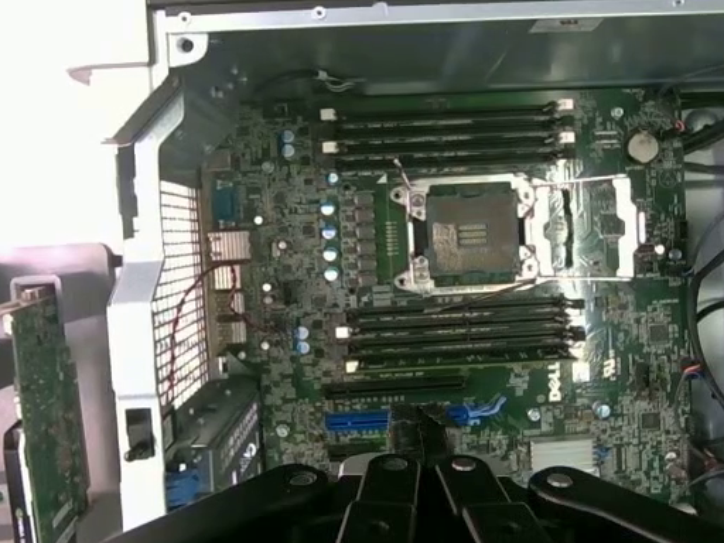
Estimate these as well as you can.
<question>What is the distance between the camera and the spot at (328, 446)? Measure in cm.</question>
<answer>It's 36.8 cm away.</answer>
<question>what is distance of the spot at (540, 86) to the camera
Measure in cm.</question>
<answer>I'd estimate 34.2 cm.</answer>
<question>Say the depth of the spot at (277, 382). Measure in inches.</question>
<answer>It's roughly 14.4 in from the lens.</answer>
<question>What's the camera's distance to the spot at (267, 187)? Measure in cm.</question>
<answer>That's 35.7 cm.</answer>
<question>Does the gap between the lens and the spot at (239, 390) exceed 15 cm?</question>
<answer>Yes</answer>
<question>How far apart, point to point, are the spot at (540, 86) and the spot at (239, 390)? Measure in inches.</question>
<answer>Looks like 10.5 in.</answer>
